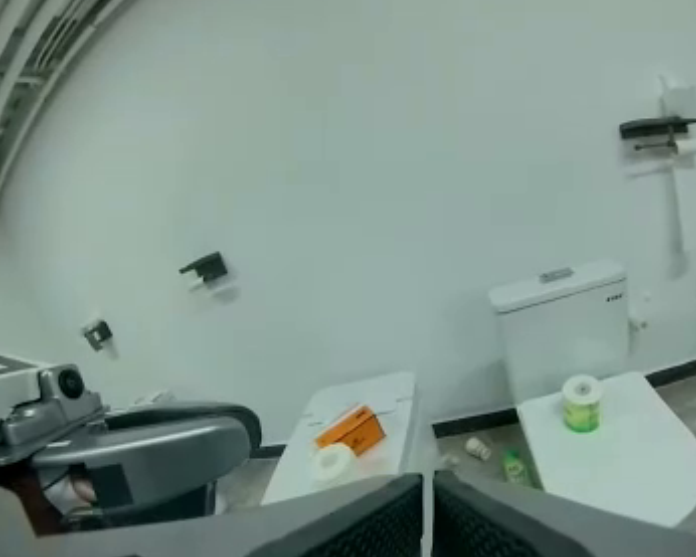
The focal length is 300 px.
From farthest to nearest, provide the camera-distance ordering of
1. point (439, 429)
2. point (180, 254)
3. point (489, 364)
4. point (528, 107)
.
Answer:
point (180, 254)
point (439, 429)
point (489, 364)
point (528, 107)

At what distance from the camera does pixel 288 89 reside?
40.86 inches

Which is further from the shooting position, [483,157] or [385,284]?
[385,284]

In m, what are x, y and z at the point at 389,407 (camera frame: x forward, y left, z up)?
(0.831, -0.110, -0.374)

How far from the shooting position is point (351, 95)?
978 mm

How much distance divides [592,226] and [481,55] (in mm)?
674

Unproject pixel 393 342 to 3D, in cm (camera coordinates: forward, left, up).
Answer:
(118.1, -17.4, -25.5)

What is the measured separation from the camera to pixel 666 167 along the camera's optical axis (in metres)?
0.664

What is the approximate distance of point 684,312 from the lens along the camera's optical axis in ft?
2.402

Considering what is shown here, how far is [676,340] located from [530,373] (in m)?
0.850

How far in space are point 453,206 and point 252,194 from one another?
2.459ft

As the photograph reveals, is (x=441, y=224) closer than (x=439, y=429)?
Yes

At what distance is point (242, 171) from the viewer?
1.179 m

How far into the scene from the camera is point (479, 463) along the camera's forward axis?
1.005 meters

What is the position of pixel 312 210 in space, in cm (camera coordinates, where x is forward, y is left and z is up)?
(113.2, 13.1, 24.8)

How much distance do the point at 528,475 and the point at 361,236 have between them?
108.9 centimetres

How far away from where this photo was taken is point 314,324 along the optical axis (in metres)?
1.268

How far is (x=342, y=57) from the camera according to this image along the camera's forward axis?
0.952 metres

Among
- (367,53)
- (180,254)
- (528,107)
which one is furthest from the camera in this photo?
(180,254)

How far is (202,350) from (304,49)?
1393mm

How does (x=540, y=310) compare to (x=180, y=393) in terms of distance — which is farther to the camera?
(x=180, y=393)

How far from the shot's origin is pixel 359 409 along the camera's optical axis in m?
0.746

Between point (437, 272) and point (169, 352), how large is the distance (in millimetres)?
1487
